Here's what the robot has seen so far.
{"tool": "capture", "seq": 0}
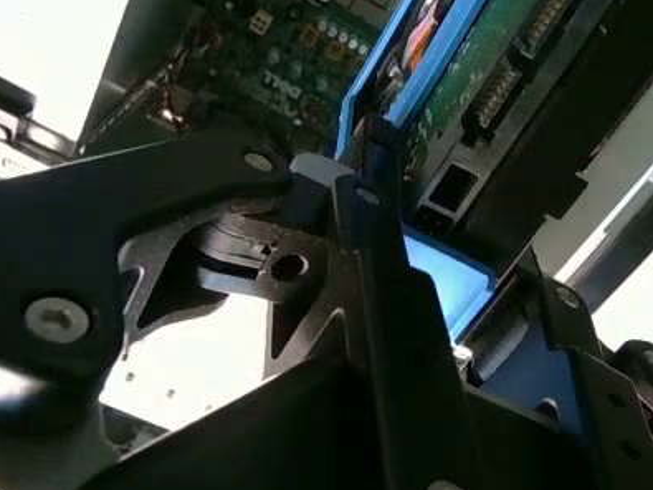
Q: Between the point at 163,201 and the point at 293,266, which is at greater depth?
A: That's the point at 293,266.
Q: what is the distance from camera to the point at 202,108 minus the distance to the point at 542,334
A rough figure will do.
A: 13 inches more distance.
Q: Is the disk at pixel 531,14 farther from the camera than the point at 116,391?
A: No.
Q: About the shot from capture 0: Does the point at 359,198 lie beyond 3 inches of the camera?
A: Yes.
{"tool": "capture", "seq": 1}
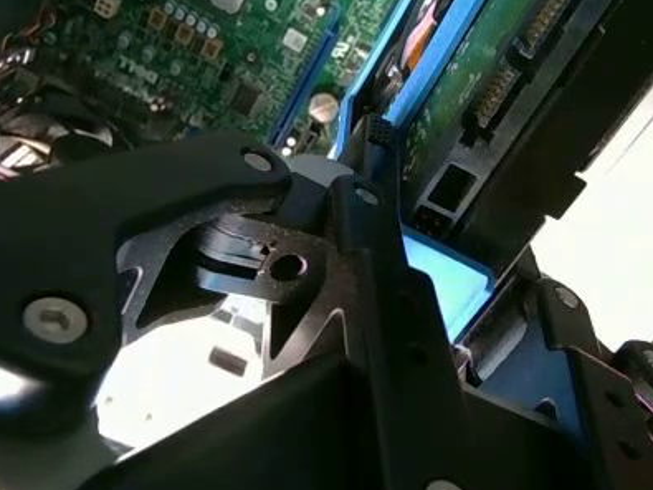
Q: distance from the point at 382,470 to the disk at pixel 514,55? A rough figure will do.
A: Around 3 inches, point to point.
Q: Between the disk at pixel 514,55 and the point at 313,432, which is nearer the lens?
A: the point at 313,432
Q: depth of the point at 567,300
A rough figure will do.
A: It's 5 inches away.
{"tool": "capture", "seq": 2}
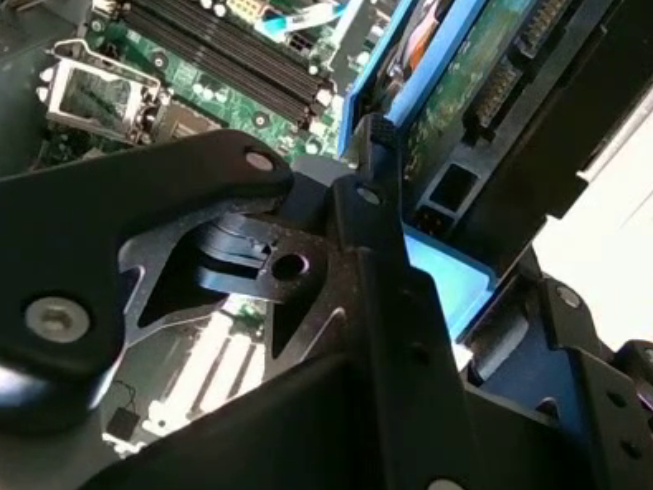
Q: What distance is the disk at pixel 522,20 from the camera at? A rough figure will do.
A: I'd say 4 inches.
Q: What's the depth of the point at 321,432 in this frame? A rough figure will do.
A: Its depth is about 3 inches.
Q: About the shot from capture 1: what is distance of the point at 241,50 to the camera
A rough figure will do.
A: About 17 inches.
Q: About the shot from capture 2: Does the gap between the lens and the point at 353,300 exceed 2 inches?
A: Yes.
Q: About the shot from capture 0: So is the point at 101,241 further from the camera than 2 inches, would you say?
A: Yes.
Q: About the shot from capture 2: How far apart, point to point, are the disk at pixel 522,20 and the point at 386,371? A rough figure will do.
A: Approximately 3 inches.
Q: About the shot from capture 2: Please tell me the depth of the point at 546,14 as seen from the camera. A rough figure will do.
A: It's 4 inches away.
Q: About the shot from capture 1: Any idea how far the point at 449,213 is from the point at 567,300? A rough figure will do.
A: Estimated: 1 inch.
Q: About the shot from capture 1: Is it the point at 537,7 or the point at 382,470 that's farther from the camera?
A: It would be the point at 537,7.
